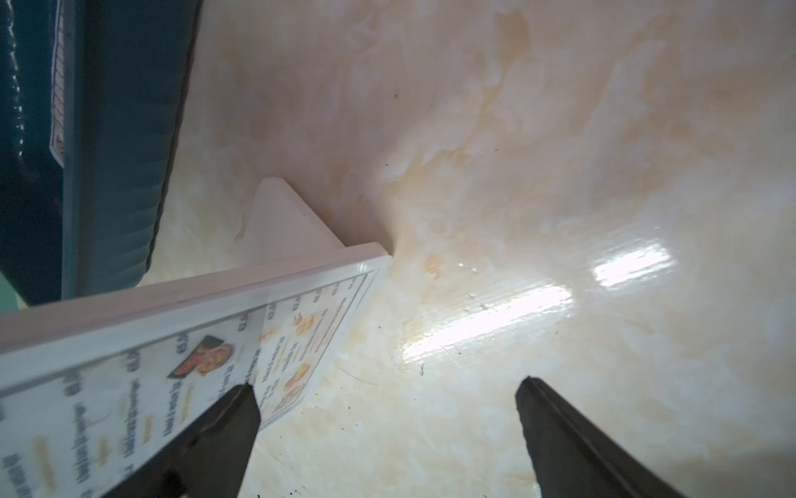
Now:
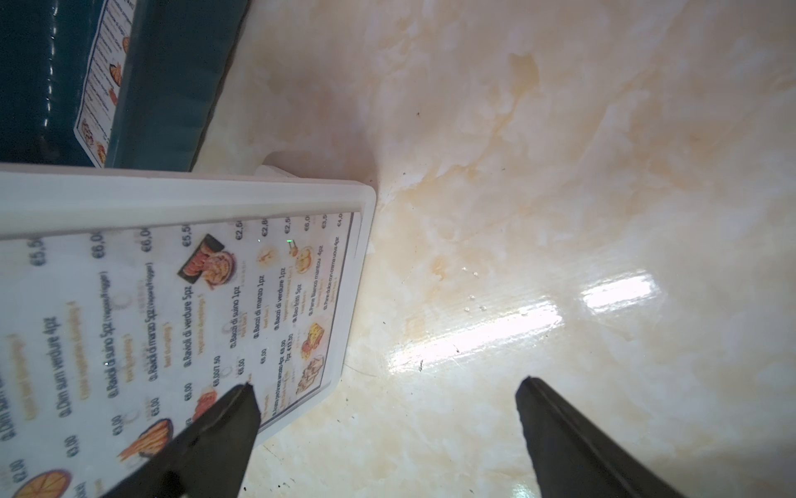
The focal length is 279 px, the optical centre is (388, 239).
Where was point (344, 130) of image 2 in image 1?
[318, 122]
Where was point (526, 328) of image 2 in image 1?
[533, 326]
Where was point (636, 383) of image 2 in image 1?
[661, 379]
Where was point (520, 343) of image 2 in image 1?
[527, 342]
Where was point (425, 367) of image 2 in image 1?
[426, 372]
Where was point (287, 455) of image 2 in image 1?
[295, 464]
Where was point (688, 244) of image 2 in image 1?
[719, 219]
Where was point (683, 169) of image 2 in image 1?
[710, 132]
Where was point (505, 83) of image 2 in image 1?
[492, 49]
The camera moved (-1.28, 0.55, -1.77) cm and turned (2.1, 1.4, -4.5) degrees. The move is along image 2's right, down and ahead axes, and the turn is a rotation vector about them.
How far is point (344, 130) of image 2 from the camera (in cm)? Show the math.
Match in image 1: (318, 122)
Lens distortion: small, but non-square pixels can throw off triangulation
Depth ≈ 19.9 cm
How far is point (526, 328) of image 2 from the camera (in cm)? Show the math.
Match in image 1: (533, 326)
Lens distortion: small
Corrected for the turn = (533, 326) rotated by (-2.1, -1.4, 4.5) degrees = (519, 347)
Shift in y = 347 − 328 = 19 px
Pixels from centre = 347 − 239 = 108 px
Depth = (focal length × move down − pixels from centre × move ahead) / shift = (279 × 0.55 − 108 × (-1.77)) / 19 = (153.45 − (-191.16)) / 19 = 344.61 / 19 = 18.1 cm
